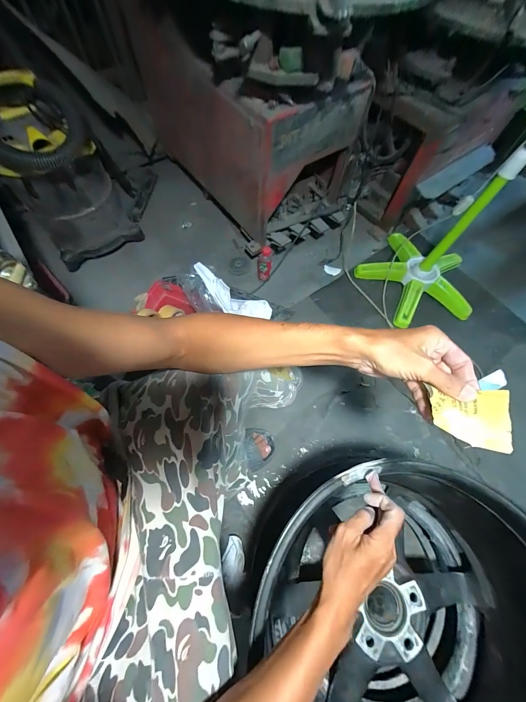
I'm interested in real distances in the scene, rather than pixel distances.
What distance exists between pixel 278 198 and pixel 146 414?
784 mm

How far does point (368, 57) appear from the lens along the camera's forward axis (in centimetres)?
66.9

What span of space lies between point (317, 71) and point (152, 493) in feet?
2.692

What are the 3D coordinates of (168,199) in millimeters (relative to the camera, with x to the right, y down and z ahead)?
(-478, -769, 1339)

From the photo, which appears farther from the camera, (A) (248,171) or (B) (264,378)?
(A) (248,171)

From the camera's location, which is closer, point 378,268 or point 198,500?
point 198,500

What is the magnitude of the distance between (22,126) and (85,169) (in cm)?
15.6

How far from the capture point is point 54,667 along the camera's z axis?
281 mm

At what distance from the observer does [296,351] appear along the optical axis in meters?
0.325

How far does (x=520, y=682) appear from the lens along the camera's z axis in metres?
0.552

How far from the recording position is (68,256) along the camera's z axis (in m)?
1.056

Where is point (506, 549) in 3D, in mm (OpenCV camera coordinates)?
(448, 365, 485)

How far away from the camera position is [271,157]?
0.729 m

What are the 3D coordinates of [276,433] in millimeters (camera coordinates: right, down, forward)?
(43, 256, 816)

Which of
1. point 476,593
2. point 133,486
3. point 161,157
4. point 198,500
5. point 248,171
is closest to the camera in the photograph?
point 198,500

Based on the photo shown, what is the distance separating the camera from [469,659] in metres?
0.534

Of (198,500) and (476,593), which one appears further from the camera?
(476,593)

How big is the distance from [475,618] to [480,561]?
6.10 inches

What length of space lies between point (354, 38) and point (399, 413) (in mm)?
918

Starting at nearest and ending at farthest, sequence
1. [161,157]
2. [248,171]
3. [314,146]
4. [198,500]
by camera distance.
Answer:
1. [198,500]
2. [314,146]
3. [248,171]
4. [161,157]

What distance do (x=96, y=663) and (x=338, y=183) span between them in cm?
137.5

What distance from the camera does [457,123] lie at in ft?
2.721

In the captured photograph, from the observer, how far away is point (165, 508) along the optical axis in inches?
13.99
